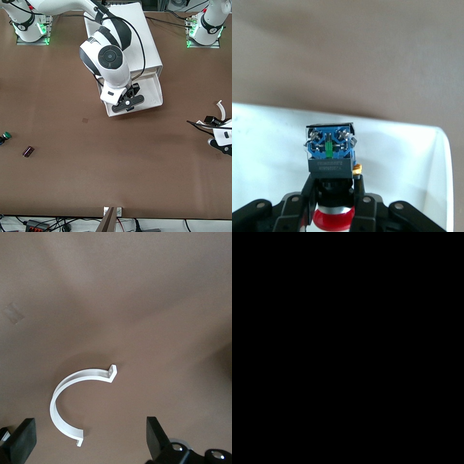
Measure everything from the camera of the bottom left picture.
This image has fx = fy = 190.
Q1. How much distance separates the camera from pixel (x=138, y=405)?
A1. Roughly 15.7 inches from the viewpoint.

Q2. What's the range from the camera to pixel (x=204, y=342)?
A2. 14.3 inches, roughly.

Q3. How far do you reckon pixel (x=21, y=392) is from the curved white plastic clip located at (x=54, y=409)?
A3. I'd say 2.9 inches.

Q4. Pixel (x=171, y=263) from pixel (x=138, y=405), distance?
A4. The distance is about 10.8 inches.

